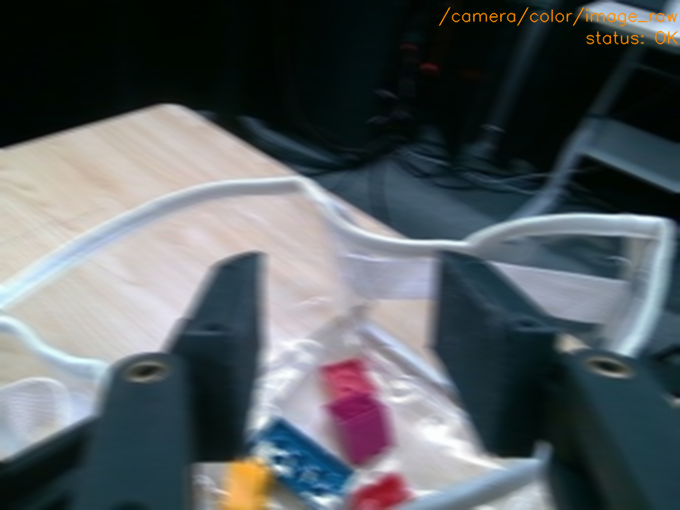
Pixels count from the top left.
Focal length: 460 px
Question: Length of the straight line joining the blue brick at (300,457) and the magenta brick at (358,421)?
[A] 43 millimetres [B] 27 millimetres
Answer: A

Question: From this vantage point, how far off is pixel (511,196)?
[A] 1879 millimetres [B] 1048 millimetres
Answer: A

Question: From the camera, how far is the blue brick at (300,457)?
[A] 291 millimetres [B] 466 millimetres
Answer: A

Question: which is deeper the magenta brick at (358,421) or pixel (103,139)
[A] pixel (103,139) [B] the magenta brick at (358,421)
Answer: A

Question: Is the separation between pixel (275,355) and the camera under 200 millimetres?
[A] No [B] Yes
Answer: A

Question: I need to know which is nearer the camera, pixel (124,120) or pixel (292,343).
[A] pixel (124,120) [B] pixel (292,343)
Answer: B

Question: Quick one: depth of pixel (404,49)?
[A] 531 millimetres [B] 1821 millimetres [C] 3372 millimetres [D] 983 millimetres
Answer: B

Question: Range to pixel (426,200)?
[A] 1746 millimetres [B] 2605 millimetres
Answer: A

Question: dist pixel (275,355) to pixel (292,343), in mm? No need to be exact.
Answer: 19 millimetres

